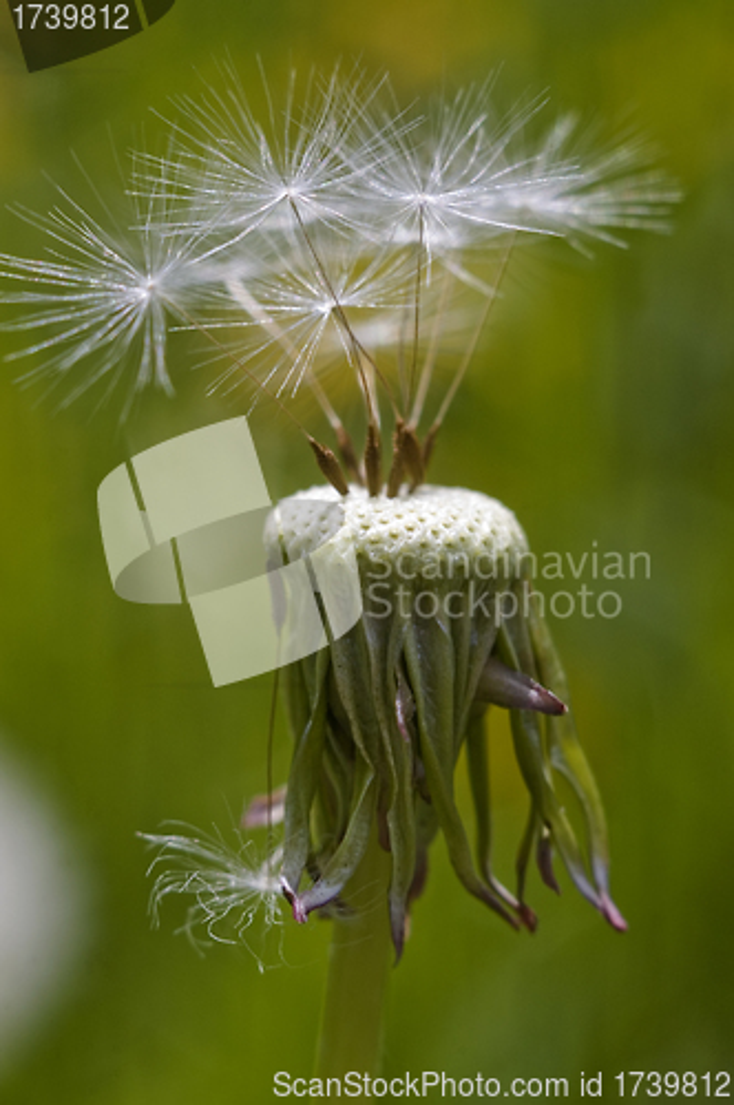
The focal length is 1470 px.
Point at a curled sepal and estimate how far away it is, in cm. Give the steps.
Pixel: (573, 765)
Edge pixels: (529, 602), (617, 929)
Apparent size = sqrt((617 - 529)**2 + (929 - 602)**2) = 339 px
Real size ~ 1.3 cm
Distance = focal length * real size / apparent size = 1470 * 1.3 / 339 = 5.6 cm
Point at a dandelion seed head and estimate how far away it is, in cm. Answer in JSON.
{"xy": [215, 885], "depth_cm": 5.5}
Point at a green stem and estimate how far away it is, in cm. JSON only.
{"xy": [357, 973], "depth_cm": 5.5}
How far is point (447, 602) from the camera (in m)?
0.050
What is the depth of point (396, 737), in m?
0.050
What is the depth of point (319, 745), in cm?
5.1
